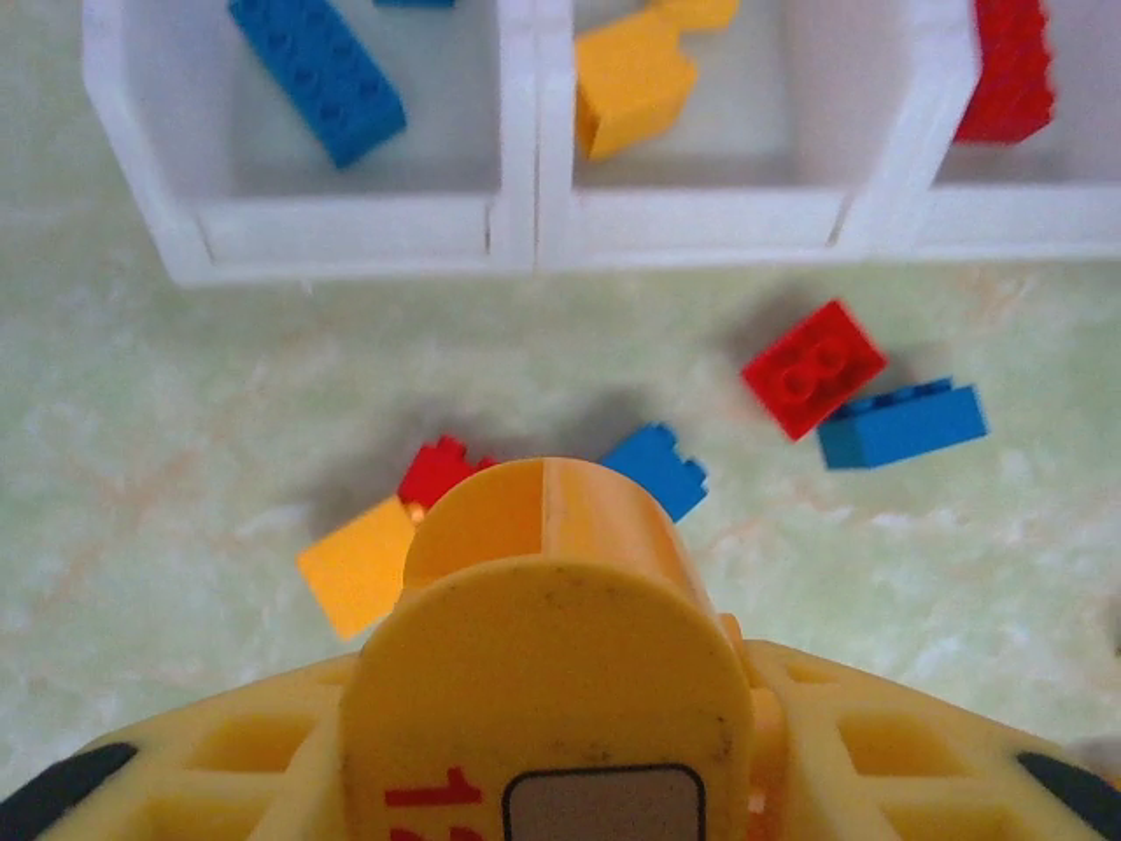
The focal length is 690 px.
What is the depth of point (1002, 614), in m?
0.272
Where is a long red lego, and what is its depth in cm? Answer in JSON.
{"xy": [803, 377], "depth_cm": 25.3}
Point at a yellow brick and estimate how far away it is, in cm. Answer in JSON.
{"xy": [352, 570], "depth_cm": 22.1}
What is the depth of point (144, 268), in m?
0.254
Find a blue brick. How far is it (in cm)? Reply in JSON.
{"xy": [344, 97], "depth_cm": 24.4}
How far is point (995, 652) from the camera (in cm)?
27.0
